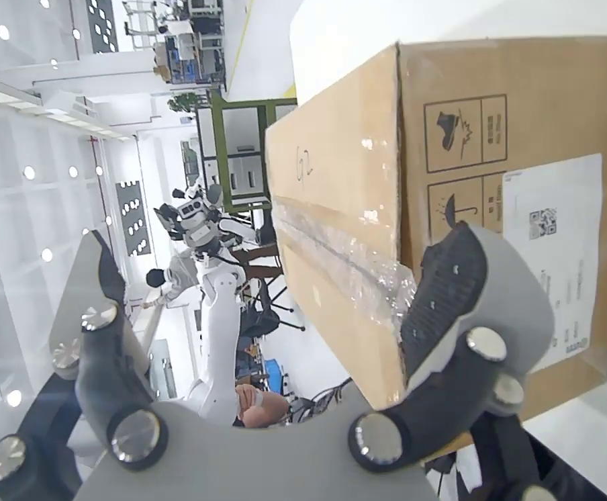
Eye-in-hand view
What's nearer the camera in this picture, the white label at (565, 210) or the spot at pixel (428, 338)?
The spot at pixel (428, 338) is nearer the lens.
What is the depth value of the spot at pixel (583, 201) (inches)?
About 7.0 in.
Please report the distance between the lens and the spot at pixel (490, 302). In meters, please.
I'd estimate 0.076 m.
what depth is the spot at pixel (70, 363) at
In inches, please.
2.8 in or so.
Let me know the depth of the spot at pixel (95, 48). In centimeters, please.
The spot at pixel (95, 48) sits about 552.8 cm away.
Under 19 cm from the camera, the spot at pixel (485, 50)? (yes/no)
Yes.
